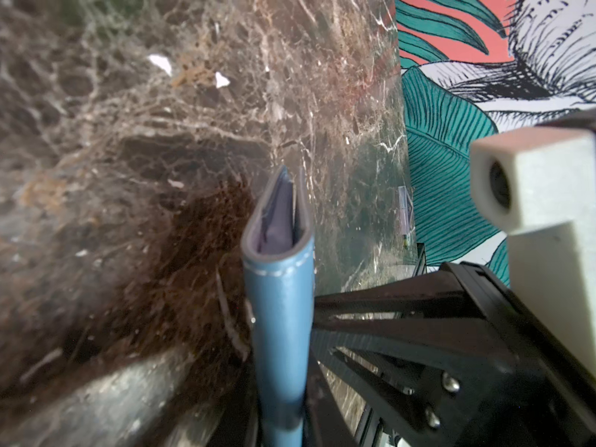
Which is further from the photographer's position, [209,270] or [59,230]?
[209,270]

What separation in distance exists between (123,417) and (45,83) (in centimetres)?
8.6

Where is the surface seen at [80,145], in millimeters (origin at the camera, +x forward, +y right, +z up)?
(61, -57, 19)

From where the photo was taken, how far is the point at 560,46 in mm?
420

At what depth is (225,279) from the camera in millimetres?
102

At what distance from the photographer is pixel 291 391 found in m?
0.063

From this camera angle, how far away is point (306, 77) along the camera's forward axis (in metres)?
0.168

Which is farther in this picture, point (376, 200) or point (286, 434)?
point (376, 200)

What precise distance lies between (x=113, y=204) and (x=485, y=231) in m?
0.622

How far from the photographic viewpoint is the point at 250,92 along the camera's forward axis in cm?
11.9

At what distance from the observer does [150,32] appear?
0.078 metres

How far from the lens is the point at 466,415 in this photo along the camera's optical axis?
3.63 inches

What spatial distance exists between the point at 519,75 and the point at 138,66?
0.597 m

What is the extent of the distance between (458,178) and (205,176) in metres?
0.561

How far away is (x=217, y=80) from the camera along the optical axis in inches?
4.01

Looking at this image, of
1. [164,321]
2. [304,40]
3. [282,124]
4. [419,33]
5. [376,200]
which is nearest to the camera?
[164,321]

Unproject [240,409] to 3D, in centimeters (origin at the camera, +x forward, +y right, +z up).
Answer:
(6.6, -1.5, -4.6)
